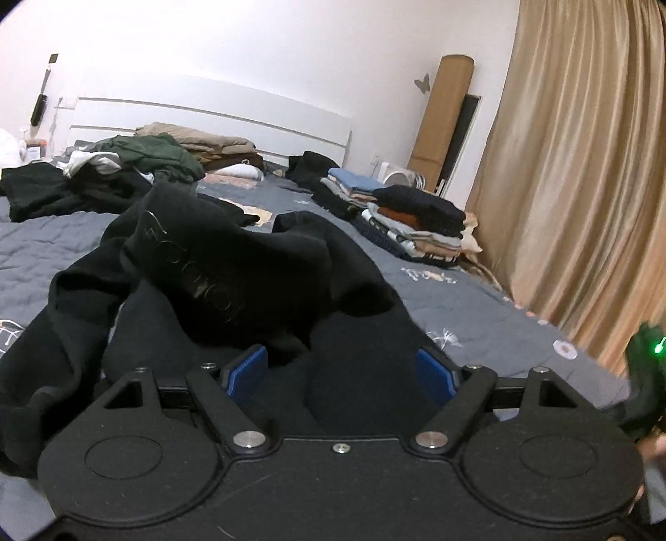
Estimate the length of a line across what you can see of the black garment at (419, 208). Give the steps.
Actual size ≈ 32.3 cm
Edges: (373, 191), (463, 225)
Size in the image = √((463 - 373)² + (225 - 191)²) = 96 px
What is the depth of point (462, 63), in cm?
162.8
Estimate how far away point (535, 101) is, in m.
1.25
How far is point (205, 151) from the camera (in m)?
1.22
